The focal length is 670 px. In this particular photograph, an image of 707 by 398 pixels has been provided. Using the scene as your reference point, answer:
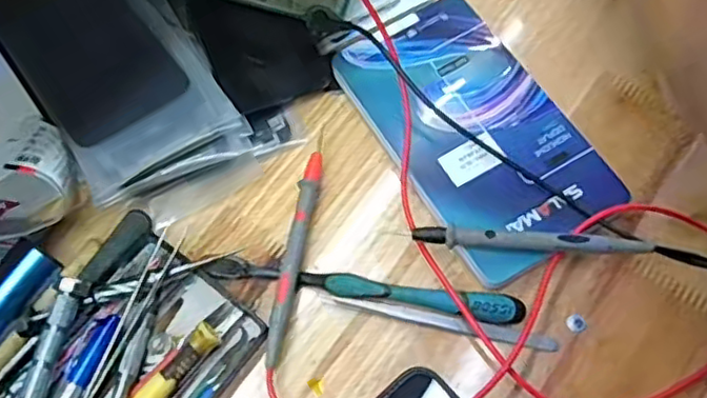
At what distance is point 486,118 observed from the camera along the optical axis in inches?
16.05

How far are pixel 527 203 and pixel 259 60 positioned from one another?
224mm

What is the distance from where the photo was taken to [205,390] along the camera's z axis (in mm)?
357

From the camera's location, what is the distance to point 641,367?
36.1 cm

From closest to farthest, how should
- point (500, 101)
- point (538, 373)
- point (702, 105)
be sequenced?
point (702, 105) → point (538, 373) → point (500, 101)

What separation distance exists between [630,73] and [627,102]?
0.020 meters

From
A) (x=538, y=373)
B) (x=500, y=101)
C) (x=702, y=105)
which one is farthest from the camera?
(x=500, y=101)

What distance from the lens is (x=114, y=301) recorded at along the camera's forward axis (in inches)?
14.57

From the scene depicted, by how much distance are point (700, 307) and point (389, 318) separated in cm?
17.4

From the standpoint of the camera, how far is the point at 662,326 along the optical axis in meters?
0.369

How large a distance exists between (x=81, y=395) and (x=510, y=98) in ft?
0.982

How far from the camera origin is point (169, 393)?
34.9cm

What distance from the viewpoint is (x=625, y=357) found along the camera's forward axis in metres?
0.363

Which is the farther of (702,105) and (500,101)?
(500,101)

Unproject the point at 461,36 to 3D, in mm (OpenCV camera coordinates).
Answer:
(70, -106, 433)

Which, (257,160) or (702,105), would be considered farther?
(257,160)

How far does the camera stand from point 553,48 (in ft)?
1.458

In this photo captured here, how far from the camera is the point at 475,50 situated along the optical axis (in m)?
0.428

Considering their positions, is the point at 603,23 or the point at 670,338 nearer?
the point at 670,338

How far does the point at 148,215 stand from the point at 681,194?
1.046ft

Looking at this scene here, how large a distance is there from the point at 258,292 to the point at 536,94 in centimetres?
20.8

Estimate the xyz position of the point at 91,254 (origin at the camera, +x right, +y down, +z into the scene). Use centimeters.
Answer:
(-15.6, 3.3, 39.4)

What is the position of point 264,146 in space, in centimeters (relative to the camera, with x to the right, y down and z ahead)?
(-5.6, -3.3, 42.3)
